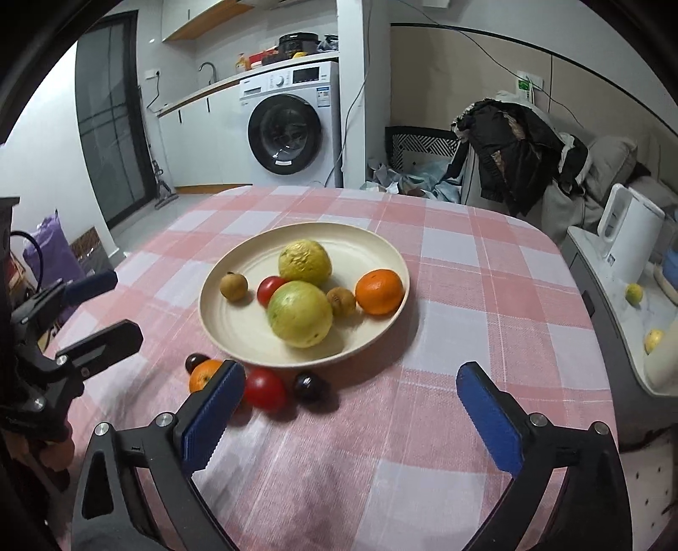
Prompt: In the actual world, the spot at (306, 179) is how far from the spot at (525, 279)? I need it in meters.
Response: About 1.388 meters

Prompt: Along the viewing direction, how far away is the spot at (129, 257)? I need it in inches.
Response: About 13.3 inches

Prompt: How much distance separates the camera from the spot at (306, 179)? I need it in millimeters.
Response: About 1392 millimeters

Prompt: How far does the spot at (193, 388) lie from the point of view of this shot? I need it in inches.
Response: About 5.6 inches

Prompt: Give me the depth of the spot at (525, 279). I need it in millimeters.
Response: About 253 millimeters

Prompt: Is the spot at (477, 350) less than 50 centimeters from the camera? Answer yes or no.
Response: Yes

